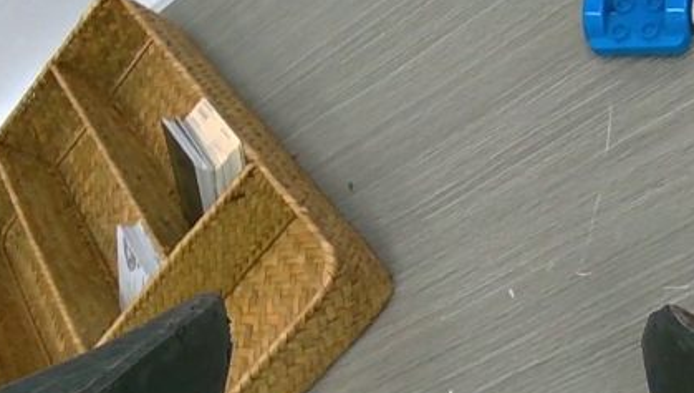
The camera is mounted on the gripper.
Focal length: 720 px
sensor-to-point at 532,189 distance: 38.9 centimetres.
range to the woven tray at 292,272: 47.1 centimetres.
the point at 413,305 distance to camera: 41.1 centimetres.
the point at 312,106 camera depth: 51.2 centimetres.
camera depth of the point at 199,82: 49.9 centimetres.
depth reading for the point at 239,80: 56.6 centimetres.
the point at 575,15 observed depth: 40.9 centimetres.
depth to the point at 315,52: 52.7 centimetres.
